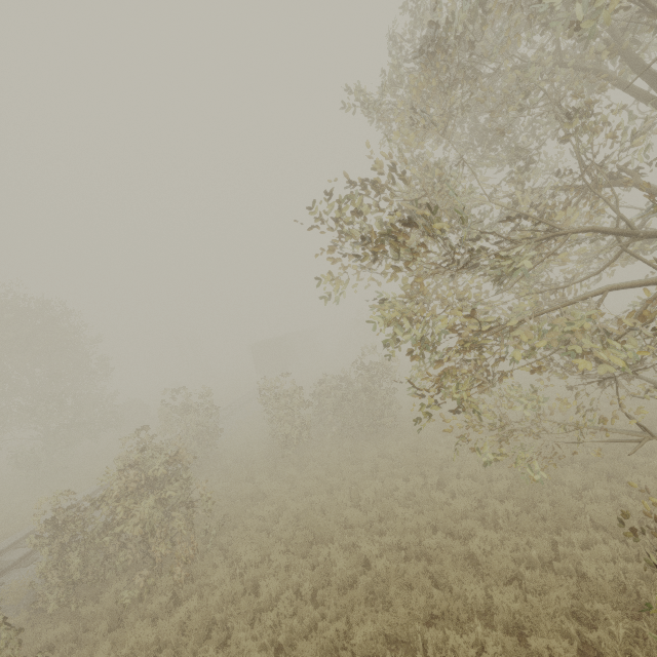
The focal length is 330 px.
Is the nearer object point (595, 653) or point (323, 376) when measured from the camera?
point (595, 653)

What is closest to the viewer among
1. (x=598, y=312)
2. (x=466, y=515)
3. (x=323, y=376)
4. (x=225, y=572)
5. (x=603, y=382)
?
(x=598, y=312)

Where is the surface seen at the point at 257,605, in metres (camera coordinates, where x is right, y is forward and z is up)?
(-1.69, 7.78, -6.55)

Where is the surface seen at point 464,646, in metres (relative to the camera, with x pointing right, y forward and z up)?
(2.39, 5.77, -5.58)

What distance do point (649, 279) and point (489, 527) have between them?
25.6 ft

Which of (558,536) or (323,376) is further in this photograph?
(323,376)

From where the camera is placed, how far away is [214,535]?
10.7 m

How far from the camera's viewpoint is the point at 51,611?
842 cm

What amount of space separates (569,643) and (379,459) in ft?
26.9

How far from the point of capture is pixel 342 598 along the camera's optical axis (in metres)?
7.51

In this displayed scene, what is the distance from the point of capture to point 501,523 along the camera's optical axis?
886cm

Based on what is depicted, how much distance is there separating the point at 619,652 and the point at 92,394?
28.4 meters

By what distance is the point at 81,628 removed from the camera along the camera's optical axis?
8.45 m

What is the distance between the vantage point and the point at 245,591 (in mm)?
8773

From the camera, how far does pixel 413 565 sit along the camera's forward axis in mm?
7781

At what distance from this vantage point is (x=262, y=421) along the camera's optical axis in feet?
77.3

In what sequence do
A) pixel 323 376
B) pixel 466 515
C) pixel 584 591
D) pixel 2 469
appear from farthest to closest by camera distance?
pixel 2 469
pixel 323 376
pixel 466 515
pixel 584 591

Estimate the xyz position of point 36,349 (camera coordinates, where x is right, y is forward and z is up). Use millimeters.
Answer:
(-17920, 20156, -1291)

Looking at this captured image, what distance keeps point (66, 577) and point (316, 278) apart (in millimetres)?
10652

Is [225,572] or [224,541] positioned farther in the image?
[224,541]

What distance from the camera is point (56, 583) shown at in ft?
29.1

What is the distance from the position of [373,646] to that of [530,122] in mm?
12014
